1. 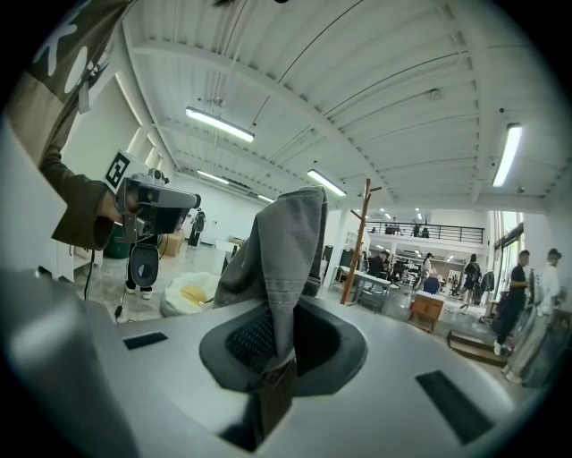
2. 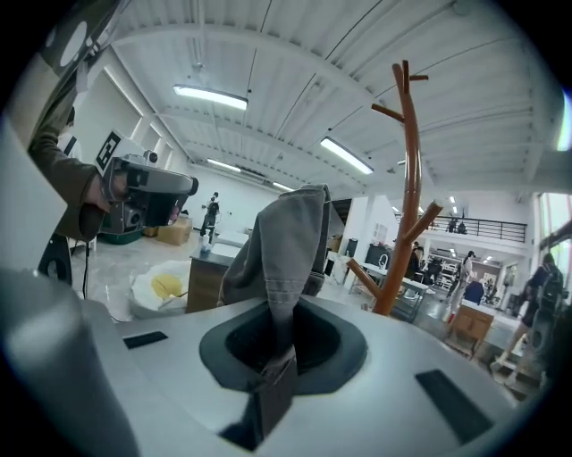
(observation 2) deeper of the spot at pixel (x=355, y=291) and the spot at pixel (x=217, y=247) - The spot at pixel (x=355, y=291)
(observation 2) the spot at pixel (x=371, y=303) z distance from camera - 7.4 ft
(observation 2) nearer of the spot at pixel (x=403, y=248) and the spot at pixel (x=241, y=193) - The spot at pixel (x=403, y=248)
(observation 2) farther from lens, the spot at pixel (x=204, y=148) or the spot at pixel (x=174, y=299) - The spot at pixel (x=204, y=148)
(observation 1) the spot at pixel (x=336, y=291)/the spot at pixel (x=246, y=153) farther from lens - The spot at pixel (x=336, y=291)
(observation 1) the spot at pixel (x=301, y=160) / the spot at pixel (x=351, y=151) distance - 3.8 ft
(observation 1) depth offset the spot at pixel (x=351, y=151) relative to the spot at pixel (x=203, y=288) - 1.0 ft
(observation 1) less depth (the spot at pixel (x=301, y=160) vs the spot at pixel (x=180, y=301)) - The spot at pixel (x=180, y=301)
